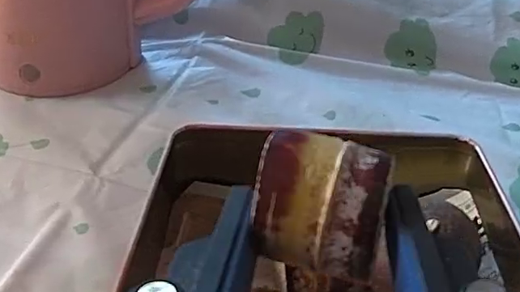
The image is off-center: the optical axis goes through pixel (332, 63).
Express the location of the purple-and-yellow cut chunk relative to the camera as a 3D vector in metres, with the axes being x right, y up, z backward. 0.000, -0.029, -0.102
